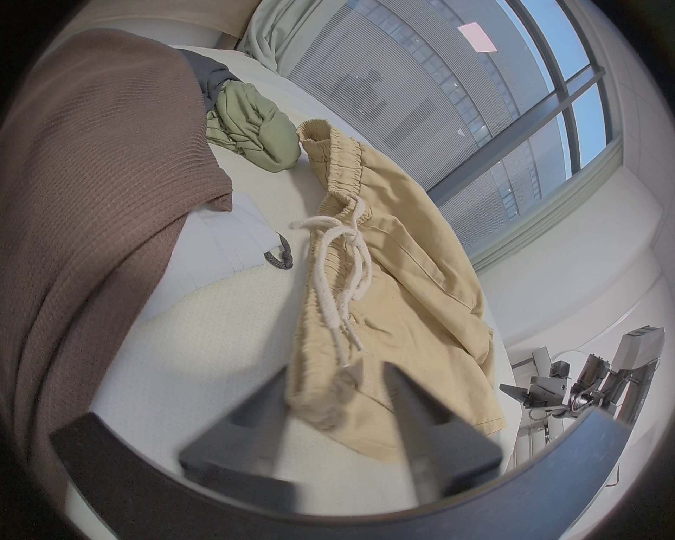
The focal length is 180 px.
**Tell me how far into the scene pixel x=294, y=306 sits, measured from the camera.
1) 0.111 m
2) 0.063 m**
1)

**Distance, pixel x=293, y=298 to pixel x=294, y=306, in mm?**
5 mm

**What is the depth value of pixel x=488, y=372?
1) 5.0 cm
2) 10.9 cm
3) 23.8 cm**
3)

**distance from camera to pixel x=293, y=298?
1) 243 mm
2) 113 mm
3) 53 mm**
2)

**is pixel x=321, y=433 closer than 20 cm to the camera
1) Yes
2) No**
1)

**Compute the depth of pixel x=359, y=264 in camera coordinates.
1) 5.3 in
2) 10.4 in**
1)

